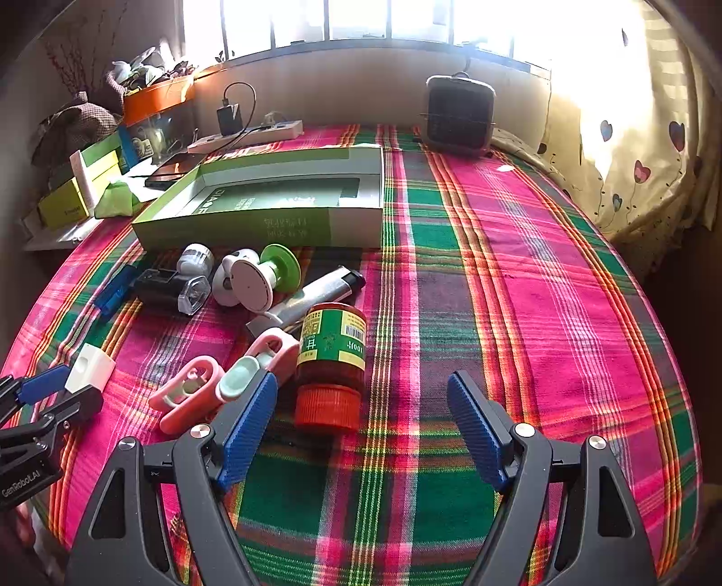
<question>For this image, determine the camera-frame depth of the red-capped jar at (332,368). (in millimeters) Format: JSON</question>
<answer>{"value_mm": 109}</answer>
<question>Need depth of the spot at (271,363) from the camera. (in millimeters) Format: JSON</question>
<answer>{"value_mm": 126}</answer>
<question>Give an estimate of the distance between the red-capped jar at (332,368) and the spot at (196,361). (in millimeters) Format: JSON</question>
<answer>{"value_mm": 75}</answer>
